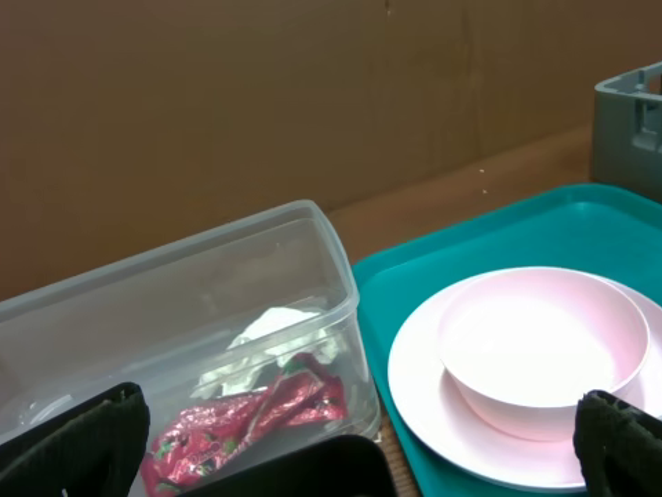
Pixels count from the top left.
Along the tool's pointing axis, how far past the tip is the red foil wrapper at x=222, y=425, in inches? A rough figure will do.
Around 6 in
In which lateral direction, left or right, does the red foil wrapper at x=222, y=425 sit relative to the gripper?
Left
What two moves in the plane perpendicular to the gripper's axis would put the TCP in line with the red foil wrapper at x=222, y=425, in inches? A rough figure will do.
Left 4 in / down 6 in
